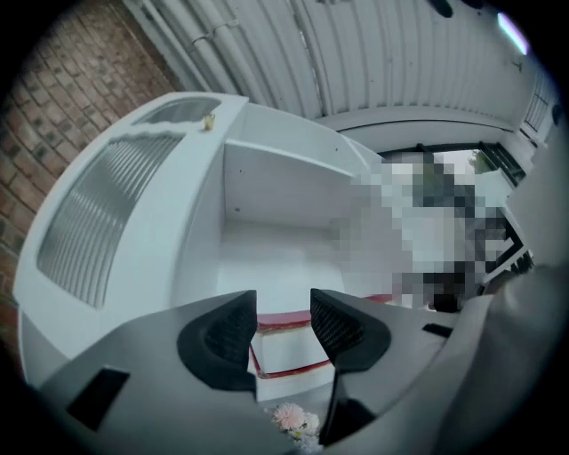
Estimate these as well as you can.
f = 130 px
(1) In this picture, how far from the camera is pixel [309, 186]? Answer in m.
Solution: 0.326 m or so.
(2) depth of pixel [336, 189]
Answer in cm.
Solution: Roughly 34.2 cm from the viewpoint.
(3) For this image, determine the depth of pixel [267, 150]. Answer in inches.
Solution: 9.4 in, roughly.
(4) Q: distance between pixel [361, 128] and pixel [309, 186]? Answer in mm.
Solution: 1582 mm
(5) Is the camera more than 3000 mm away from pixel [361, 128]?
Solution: no
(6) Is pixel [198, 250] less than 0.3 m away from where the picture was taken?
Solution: yes
